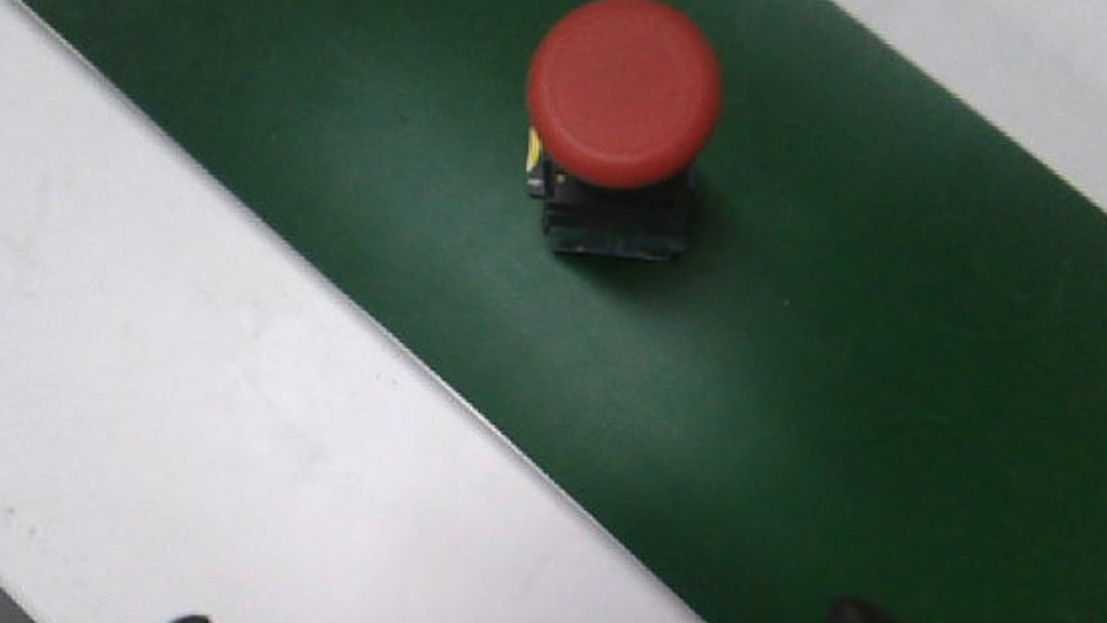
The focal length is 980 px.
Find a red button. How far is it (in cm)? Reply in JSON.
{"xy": [627, 77], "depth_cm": 19.3}
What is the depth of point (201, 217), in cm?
34.7
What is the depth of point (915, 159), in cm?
26.0
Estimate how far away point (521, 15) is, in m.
0.273
